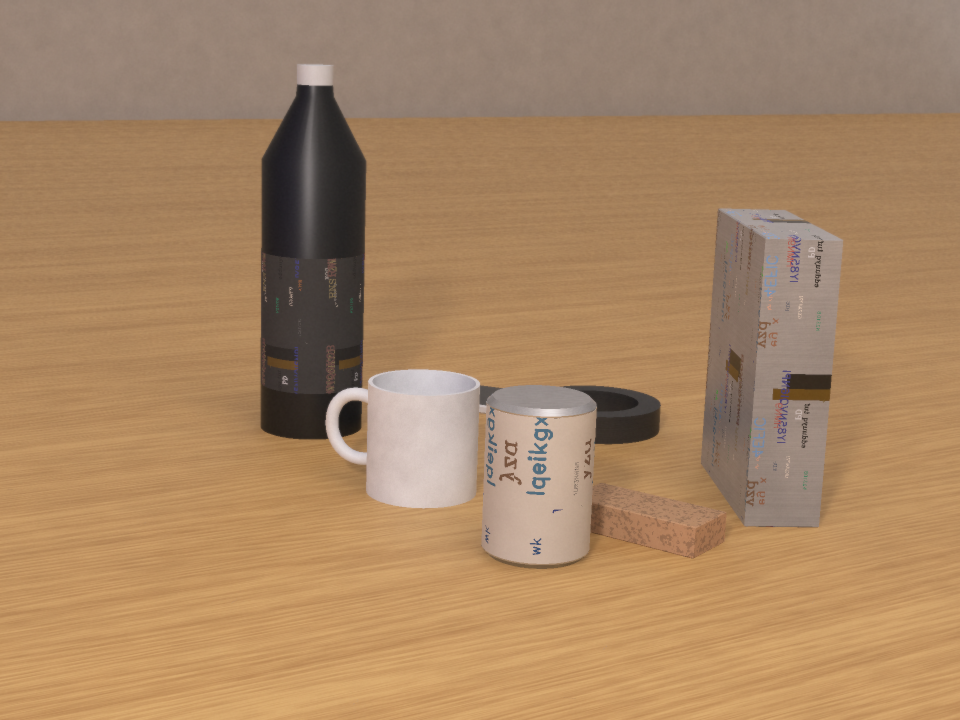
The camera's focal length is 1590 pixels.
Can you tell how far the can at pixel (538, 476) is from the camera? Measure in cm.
104.2 cm
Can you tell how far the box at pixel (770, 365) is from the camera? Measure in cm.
113.5 cm
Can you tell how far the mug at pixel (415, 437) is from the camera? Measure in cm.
116.6 cm
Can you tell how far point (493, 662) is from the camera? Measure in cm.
90.7 cm
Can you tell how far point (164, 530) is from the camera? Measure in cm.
111.0 cm
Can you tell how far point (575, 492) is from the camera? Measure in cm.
105.3 cm
